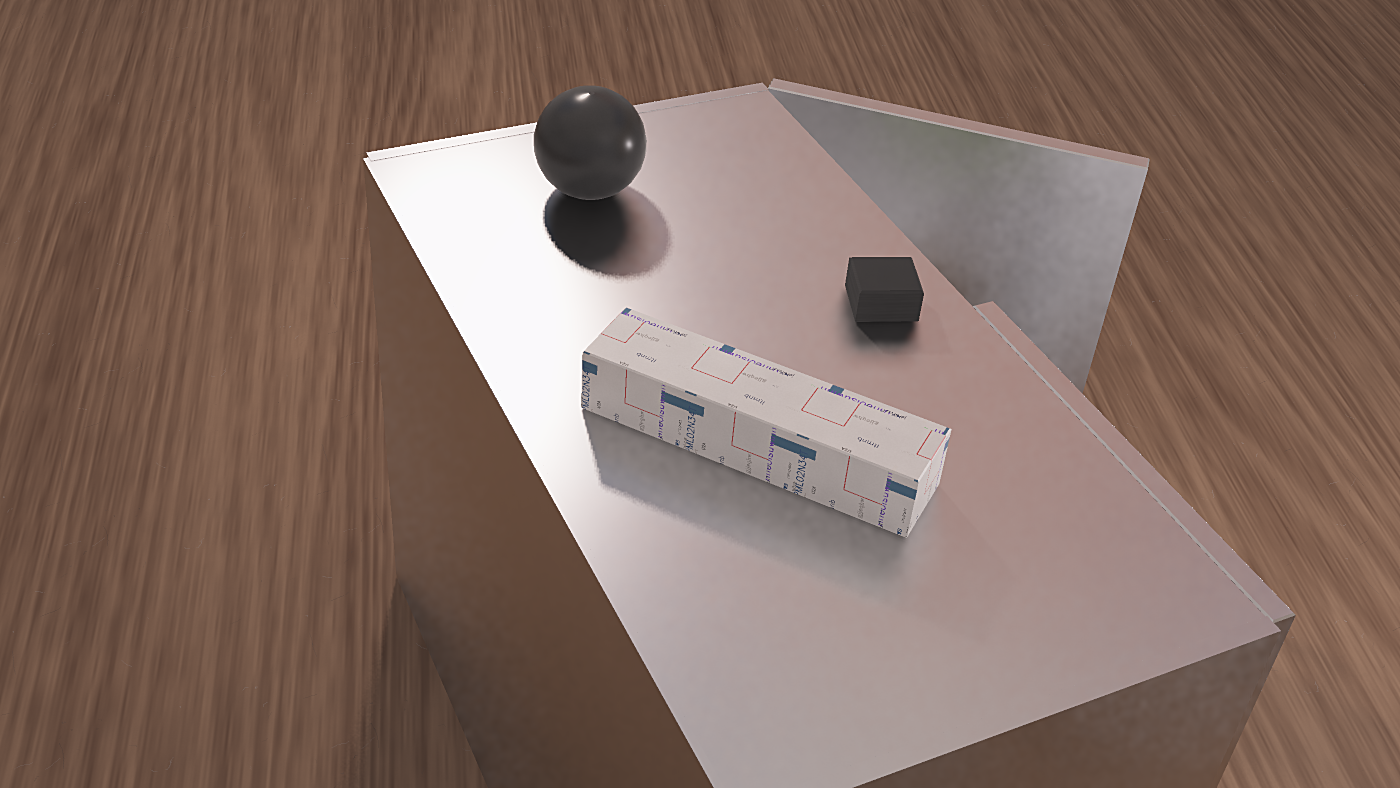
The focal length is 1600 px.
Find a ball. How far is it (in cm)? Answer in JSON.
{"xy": [590, 142], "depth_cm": 91.1}
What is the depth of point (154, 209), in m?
1.561
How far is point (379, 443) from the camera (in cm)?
132.8
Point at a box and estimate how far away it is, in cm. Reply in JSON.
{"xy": [765, 420], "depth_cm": 75.8}
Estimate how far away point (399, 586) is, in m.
1.209
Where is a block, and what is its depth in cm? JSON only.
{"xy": [884, 289], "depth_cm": 87.2}
